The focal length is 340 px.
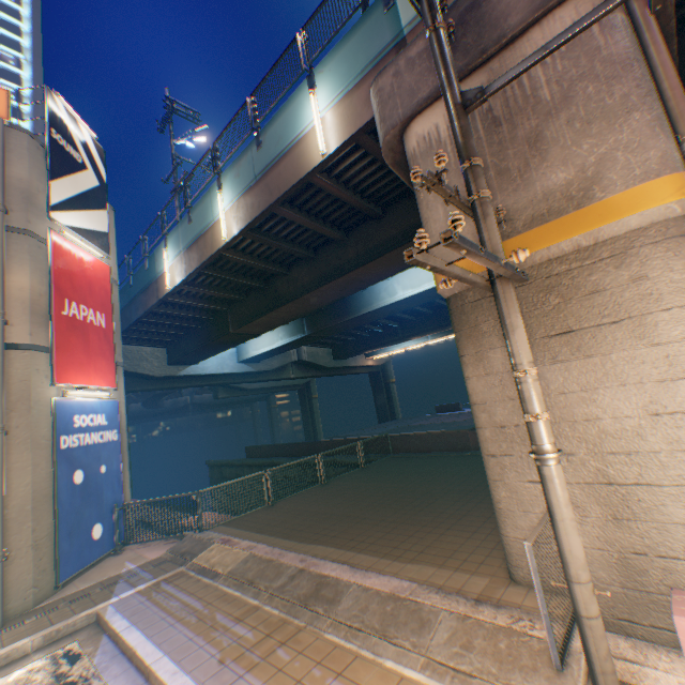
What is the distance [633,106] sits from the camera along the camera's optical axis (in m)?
4.17

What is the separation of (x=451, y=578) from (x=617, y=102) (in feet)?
23.0

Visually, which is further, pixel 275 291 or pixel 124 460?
pixel 275 291

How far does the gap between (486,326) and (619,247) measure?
1858 millimetres

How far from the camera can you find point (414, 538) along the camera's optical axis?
7090 mm

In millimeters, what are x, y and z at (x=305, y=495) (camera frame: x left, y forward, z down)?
(1322, 12266, 5462)

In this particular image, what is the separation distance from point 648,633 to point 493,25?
838 centimetres

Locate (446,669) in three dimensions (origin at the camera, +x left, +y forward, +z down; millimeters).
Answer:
(-1178, 3865, 3690)

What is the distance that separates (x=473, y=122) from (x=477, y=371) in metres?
3.96

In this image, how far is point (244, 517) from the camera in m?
10.8

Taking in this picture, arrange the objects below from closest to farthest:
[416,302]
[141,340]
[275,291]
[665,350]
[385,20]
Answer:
1. [665,350]
2. [385,20]
3. [275,291]
4. [416,302]
5. [141,340]

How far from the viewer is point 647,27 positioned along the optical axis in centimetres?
443

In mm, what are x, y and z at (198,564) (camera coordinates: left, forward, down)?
(3361, 7996, 5185)

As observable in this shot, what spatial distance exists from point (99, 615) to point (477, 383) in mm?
8407

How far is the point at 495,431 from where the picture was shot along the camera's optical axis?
17.1ft

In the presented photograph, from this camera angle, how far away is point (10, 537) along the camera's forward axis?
23.9ft

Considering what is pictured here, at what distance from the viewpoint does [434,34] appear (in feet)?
13.2

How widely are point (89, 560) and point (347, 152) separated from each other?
12648mm

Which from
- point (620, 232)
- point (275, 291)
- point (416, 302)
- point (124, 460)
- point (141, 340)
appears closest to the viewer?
point (620, 232)

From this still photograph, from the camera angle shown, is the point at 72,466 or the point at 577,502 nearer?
the point at 577,502

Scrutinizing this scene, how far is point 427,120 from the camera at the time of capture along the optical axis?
5996mm

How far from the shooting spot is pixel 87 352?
10.1 metres

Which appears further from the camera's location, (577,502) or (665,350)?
(577,502)
